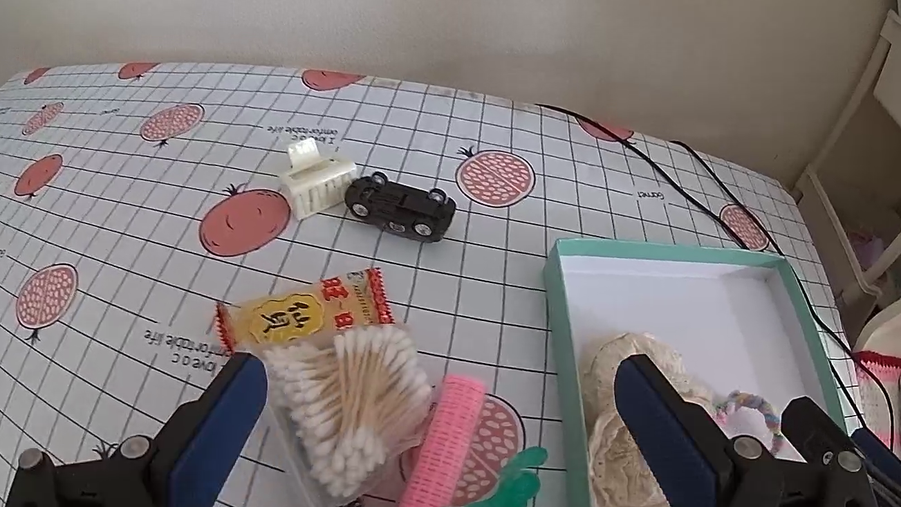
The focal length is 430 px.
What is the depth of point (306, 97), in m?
0.40
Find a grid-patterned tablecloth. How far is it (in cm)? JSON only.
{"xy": [115, 178], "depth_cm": 30.6}
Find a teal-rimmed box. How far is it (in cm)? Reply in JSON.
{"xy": [561, 351], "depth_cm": 23.2}
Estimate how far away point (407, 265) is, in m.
0.28
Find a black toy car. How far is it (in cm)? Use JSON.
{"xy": [402, 209], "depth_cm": 27.8}
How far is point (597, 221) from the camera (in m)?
0.32
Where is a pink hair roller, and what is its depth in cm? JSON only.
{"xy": [437, 468], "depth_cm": 17.6}
